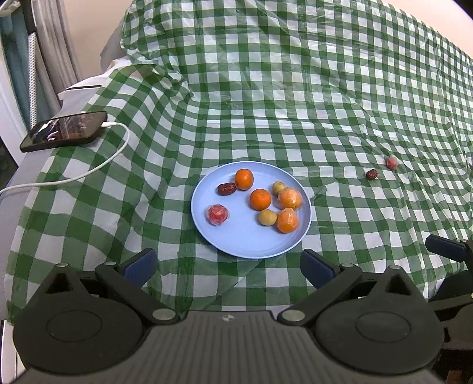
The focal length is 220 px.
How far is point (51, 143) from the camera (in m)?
0.235
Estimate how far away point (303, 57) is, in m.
0.512
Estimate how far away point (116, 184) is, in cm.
27.8
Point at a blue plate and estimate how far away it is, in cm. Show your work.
Position in the image: (236, 245)
Edges: (190, 205), (310, 214)
Apparent span = √((310 - 190)² + (214 - 205)²) = 120 px
Actual span ≈ 19.5 cm
Depth = focal length × actual span / apparent span = 220 × 19.5 / 120 = 35.8 cm
